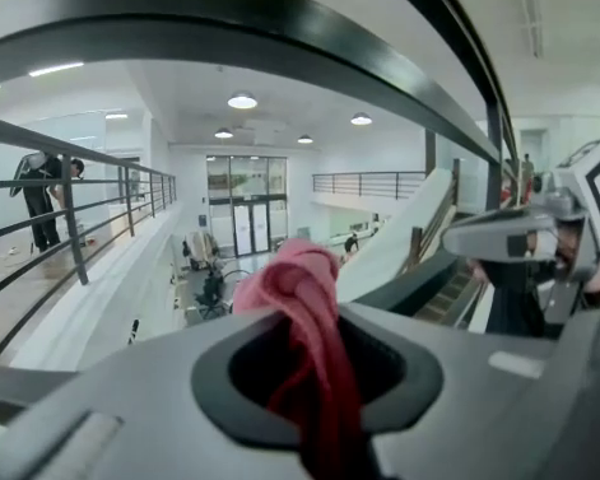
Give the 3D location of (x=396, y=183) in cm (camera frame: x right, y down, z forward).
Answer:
(275.6, -153.1, 490.0)

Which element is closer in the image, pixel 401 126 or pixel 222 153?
pixel 401 126

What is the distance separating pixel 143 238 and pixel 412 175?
5860 mm

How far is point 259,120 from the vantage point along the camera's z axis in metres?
5.019

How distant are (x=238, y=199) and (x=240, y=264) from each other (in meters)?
2.563

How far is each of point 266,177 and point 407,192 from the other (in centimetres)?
541.3

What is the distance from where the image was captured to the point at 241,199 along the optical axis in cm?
734.2

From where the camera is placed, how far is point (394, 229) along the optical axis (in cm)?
266.9

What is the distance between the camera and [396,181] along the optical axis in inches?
192.71

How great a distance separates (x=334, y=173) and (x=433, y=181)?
14.316ft

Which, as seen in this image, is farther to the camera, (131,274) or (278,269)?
(131,274)

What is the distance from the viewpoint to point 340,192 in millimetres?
6940

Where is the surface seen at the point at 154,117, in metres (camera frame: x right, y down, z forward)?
(-2.908, -2.274, 2.769)

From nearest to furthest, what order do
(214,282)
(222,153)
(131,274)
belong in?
(131,274), (214,282), (222,153)

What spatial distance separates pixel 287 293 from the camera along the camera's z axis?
0.096 m

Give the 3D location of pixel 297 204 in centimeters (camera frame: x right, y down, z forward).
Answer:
(-11.7, -158.0, 837.7)

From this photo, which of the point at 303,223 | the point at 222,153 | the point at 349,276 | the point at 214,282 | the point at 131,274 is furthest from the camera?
the point at 303,223

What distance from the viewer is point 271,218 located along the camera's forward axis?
8.269 metres

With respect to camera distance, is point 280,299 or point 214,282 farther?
point 214,282

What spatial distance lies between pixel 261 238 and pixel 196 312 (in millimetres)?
4265

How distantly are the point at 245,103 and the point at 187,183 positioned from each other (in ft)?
14.327

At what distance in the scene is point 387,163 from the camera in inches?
202.73

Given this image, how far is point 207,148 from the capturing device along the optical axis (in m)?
5.841
